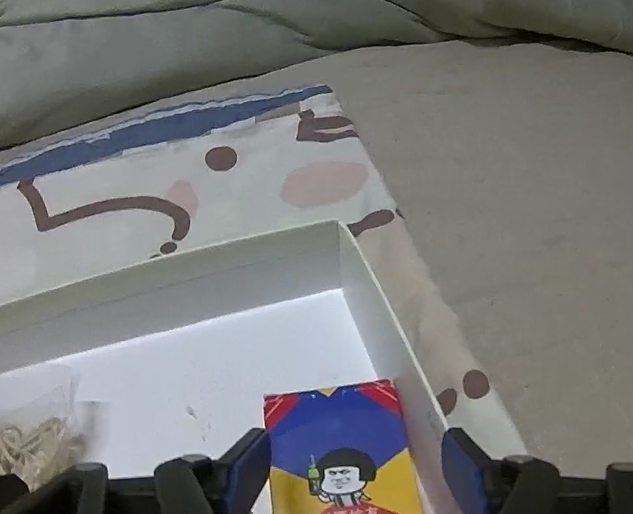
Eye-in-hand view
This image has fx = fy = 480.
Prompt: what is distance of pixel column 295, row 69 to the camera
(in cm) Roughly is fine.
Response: 54 cm

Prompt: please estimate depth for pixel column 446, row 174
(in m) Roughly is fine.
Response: 0.38 m

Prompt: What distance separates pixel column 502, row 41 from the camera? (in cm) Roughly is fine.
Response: 61 cm

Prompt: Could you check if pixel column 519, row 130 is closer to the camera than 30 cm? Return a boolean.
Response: false

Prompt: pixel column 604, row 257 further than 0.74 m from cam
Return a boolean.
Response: false

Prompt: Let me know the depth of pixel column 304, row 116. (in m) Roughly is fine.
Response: 0.39 m

